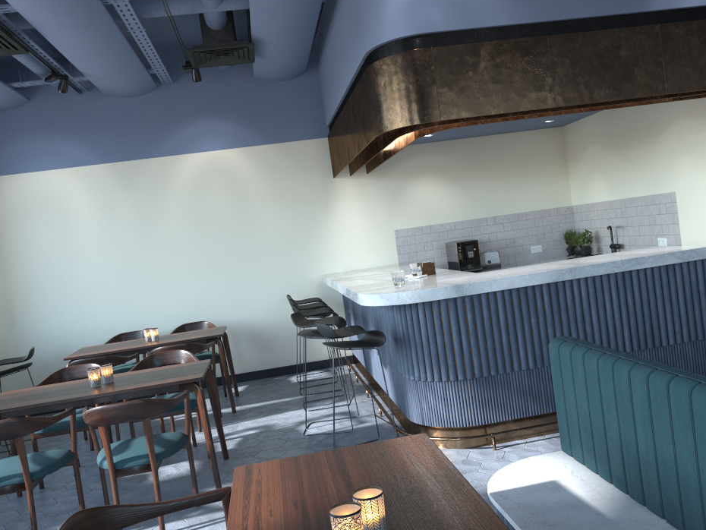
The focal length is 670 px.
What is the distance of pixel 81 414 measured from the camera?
4936 mm

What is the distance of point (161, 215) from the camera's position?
7654mm

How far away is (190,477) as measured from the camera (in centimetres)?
469

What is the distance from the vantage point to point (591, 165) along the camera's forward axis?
7.68m

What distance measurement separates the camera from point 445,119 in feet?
15.0

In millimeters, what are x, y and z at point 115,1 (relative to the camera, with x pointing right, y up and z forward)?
(-1965, 2173, 5569)

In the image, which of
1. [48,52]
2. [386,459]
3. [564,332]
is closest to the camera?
[386,459]

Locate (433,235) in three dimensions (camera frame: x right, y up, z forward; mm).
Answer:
(962, 351, 8076)

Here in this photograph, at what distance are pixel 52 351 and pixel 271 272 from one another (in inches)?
102

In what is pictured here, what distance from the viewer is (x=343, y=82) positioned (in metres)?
6.07

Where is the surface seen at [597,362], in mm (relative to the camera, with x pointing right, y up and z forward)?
(910, -364, 2503)

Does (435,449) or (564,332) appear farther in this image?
(564,332)

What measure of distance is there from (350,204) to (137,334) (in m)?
2.81

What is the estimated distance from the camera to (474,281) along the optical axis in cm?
443

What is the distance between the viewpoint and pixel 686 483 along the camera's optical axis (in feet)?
6.64

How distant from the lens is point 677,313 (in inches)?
181

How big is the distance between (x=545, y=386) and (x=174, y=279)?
465cm

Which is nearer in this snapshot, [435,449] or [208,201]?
[435,449]

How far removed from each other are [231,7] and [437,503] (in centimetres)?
501

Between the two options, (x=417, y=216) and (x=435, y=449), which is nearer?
(x=435, y=449)

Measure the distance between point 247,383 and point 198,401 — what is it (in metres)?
3.46

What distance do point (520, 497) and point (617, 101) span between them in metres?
3.46

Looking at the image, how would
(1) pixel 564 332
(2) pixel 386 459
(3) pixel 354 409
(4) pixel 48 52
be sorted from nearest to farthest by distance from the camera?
(2) pixel 386 459, (1) pixel 564 332, (3) pixel 354 409, (4) pixel 48 52
